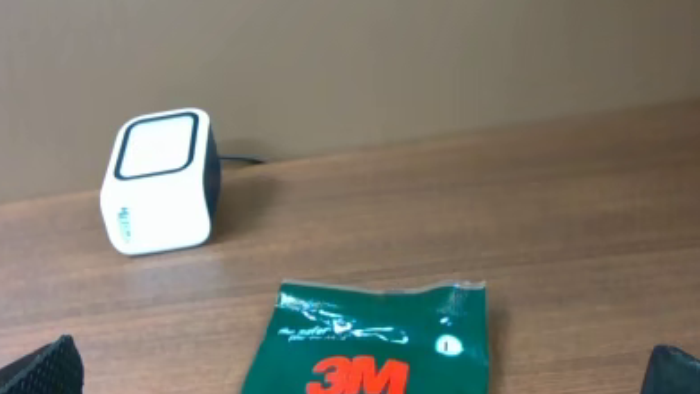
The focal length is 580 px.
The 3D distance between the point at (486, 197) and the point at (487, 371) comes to 0.21 m.
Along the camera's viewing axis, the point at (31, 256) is 0.54 m out.
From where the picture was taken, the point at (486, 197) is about 0.51 m away.
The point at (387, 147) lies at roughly 0.63 m from the camera.
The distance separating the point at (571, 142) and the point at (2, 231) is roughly 0.58 m.
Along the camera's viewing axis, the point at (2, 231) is 0.60 m out.
